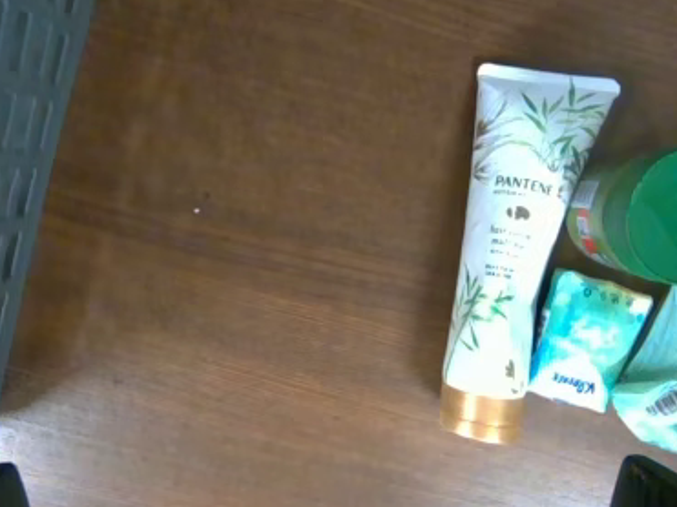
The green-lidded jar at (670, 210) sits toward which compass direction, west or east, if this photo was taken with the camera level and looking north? east
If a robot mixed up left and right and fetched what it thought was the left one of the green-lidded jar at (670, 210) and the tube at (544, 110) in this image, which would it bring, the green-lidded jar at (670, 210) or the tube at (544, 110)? the green-lidded jar
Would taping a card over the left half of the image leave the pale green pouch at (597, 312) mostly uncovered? yes
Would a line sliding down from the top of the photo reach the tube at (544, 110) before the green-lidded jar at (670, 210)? yes
